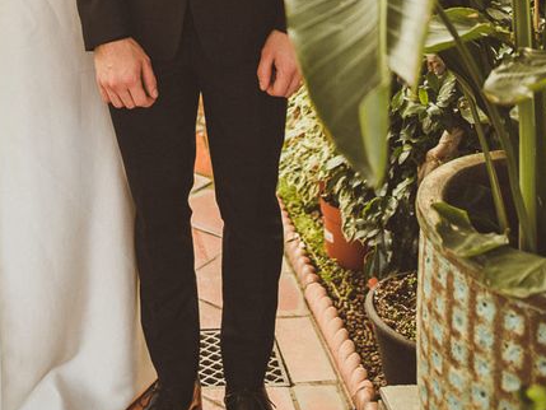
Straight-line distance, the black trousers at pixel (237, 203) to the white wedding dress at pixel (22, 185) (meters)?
0.43 m

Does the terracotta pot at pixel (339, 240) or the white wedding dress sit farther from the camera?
The terracotta pot

